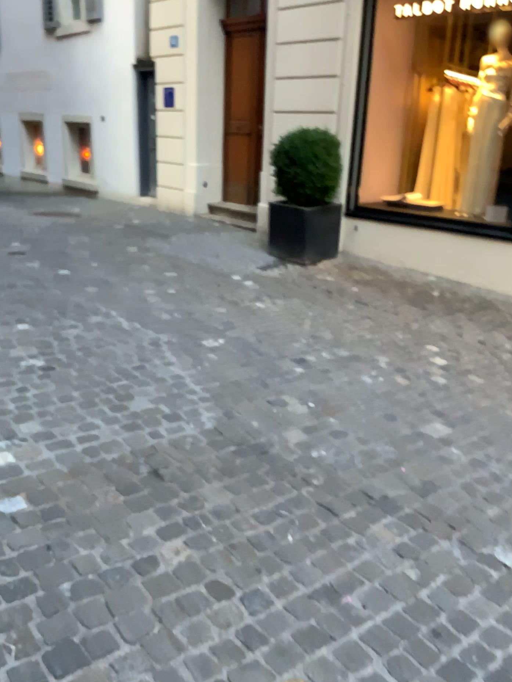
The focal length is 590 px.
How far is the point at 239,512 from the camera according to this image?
2.21 m

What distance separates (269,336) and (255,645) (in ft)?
8.91

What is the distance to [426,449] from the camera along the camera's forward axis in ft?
9.47

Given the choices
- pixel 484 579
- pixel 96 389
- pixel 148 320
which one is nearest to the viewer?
pixel 484 579

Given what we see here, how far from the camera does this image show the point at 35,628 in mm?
1601

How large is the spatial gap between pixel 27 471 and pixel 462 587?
5.32 feet

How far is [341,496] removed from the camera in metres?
2.40

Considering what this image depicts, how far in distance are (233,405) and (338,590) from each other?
1.35 metres

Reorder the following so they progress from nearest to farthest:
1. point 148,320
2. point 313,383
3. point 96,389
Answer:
point 96,389 < point 313,383 < point 148,320

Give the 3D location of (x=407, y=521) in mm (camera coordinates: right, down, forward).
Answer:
(583, 694, 2292)

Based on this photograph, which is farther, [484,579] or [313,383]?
[313,383]

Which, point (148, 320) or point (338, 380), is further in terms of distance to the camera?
point (148, 320)

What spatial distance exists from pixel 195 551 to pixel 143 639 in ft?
1.30

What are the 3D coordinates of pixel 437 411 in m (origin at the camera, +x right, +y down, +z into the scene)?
(1.03, 0.40, 3.36)

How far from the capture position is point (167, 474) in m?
2.40

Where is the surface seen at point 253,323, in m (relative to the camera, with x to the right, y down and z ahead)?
(-0.02, -0.13, 4.46)

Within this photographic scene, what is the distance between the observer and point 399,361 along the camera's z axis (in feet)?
13.4

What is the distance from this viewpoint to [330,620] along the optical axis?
176cm

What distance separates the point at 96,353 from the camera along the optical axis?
3535 mm

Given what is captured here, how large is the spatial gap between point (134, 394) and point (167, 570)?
4.31ft

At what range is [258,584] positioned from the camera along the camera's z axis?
1862 mm

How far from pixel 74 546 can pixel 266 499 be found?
0.74 meters
